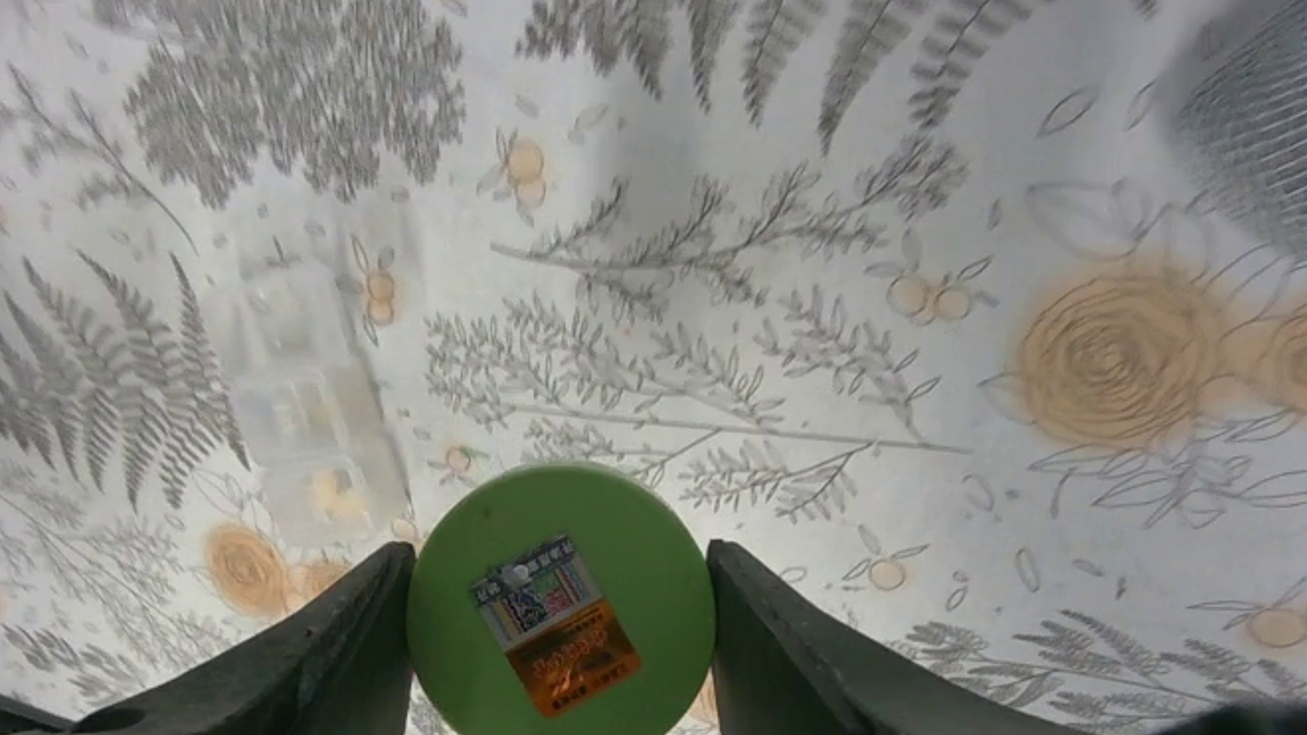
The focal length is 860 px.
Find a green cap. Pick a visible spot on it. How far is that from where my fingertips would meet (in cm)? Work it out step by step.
Where the fingertips would meet: at (560, 563), depth ≈ 14.9 cm
Green cap: at (560, 605), depth ≈ 13.2 cm
Ahead = object depth - fingertip depth = 13.2 - 14.9 = -1.7 cm
Right of the fingertips ≈ 0.0 cm
Down from the fingertips ≈ 0.5 cm
Distance = sqrt(ahead^2 + right^2 + down^2) = sqrt((-1.7)^2 + 0.0^2 + 0.5^2) = 1.8 cm
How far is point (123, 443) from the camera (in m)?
0.329
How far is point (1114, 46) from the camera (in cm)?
17.7
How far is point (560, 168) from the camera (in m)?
0.229
